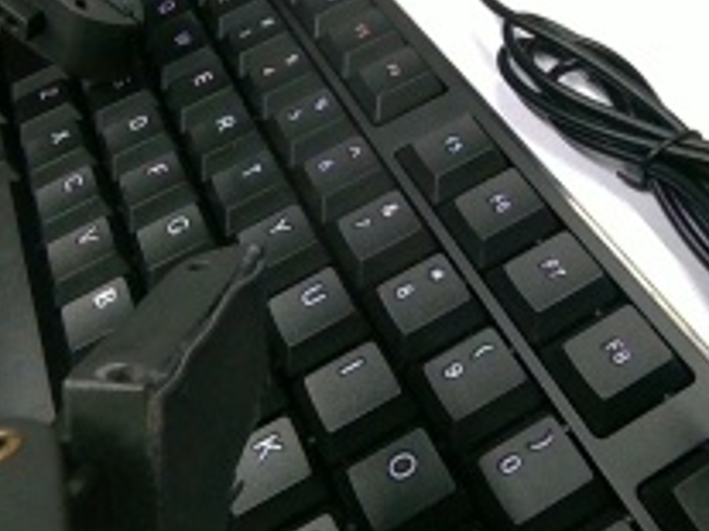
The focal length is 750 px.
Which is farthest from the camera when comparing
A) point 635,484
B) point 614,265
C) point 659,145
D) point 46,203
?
point 46,203

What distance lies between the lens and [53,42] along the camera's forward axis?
0.187m

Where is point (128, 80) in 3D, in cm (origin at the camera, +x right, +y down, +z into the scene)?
(-5.8, -4.8, 19.6)

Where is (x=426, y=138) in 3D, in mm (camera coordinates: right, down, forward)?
(15, -27, 156)

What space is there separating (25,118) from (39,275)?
0.052m

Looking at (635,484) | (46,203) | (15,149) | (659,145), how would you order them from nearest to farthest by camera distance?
(635,484) < (659,145) < (46,203) < (15,149)

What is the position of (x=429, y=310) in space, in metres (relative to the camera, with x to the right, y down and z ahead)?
(0.014, 0.008, 0.133)

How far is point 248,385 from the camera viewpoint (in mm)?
92

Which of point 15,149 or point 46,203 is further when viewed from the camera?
point 15,149

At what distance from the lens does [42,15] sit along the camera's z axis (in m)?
0.182

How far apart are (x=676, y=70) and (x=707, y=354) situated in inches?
3.62

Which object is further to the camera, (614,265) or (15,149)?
(15,149)

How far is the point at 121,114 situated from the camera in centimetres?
18.9

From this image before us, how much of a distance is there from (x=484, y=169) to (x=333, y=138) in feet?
0.116

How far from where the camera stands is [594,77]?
7.15 inches

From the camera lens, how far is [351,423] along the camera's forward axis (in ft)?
0.412

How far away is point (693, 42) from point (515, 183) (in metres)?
0.081

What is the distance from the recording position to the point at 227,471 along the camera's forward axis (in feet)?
0.283

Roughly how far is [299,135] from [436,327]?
0.060 meters

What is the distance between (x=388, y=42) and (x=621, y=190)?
0.066m

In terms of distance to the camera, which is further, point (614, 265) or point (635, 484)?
point (614, 265)

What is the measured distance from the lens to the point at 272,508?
0.402 ft

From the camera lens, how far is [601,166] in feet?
0.552
